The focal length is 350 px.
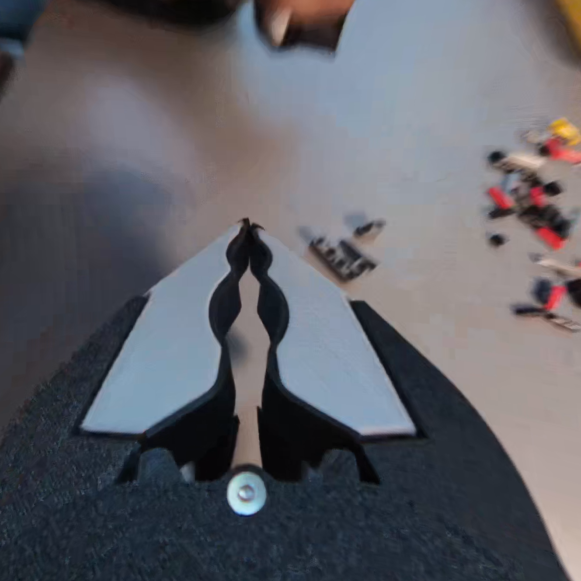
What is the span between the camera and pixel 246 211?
19.4 cm

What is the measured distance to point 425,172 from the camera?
23.2 centimetres

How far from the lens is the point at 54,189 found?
171 mm

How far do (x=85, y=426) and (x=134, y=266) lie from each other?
0.121 m

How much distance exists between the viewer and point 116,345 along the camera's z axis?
0.078 meters

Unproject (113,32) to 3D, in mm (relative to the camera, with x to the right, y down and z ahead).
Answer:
(-120, -175, 211)

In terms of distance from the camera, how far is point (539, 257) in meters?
0.228

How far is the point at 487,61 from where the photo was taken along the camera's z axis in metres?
0.280

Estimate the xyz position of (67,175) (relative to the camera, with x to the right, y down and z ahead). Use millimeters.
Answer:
(-123, -64, 175)

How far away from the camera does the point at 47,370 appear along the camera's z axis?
147 millimetres

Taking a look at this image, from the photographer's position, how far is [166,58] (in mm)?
214

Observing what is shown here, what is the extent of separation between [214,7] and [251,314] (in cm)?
21.8

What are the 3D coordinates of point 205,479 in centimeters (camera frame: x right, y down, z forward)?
(-3.8, 7.9, 15.3)

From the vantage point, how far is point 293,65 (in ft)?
0.777
